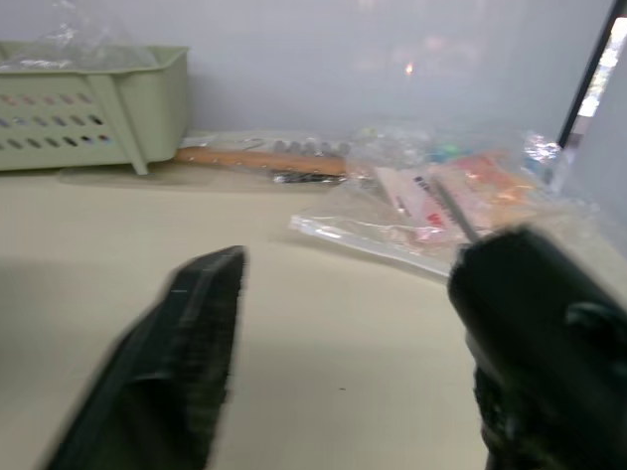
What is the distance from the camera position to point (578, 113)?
2.191ft

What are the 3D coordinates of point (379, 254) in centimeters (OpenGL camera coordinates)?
(5.6, -1.7, -33.1)

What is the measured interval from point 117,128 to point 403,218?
1.041ft

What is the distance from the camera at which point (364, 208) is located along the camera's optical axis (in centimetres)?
40.3

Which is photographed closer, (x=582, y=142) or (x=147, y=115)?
(x=147, y=115)

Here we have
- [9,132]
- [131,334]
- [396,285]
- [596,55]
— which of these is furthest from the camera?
[596,55]

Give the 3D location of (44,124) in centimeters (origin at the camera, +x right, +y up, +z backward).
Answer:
(-28.3, 11.6, -39.5)

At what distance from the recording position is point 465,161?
0.486 meters

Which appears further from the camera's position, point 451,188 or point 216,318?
point 451,188

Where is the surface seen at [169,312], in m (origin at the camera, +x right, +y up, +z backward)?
(-0.025, -0.013, -0.066)

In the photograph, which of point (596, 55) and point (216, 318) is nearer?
point (216, 318)

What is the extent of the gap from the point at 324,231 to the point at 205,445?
0.285 metres

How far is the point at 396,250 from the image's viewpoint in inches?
13.33

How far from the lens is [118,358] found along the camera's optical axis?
6.1cm

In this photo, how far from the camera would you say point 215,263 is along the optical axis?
0.260 ft

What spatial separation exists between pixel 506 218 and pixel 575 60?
421 millimetres

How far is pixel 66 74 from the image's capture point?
37.7cm

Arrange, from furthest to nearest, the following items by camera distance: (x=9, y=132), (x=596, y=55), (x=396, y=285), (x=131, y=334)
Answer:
(x=596, y=55) > (x=9, y=132) > (x=396, y=285) > (x=131, y=334)

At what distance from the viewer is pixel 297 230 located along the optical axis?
347 millimetres

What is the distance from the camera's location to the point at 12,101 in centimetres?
37.9

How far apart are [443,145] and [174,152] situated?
370 millimetres

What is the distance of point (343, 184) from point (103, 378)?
407 mm

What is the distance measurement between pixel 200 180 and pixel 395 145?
26.0 centimetres
